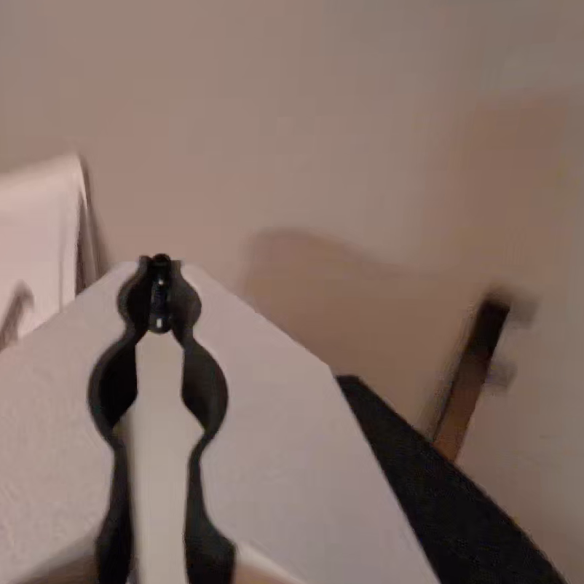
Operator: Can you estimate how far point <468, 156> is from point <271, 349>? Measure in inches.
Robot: It comes to 6 in.
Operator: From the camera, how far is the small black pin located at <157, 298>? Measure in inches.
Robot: 5 in or so.
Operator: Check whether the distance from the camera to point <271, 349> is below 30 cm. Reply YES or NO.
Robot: YES.
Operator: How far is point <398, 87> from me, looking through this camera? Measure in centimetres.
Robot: That's 24 cm.
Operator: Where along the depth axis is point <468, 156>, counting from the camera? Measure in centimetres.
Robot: Around 24 cm.
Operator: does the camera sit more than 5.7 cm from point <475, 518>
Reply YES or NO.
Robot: YES.
